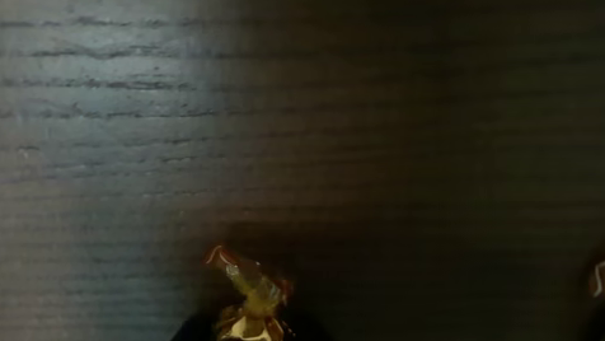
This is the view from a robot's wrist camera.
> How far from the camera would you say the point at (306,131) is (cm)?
It's roughly 8.2 centimeters from the lens.
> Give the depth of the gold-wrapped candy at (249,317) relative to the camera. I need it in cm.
It's 7.7 centimeters away.
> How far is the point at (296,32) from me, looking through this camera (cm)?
That's 7.7 centimeters.
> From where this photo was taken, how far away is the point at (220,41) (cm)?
It's 7.6 centimeters away.
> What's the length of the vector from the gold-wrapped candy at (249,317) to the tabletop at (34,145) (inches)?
Around 2.1 inches, point to point.
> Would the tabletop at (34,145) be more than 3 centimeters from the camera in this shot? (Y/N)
Y
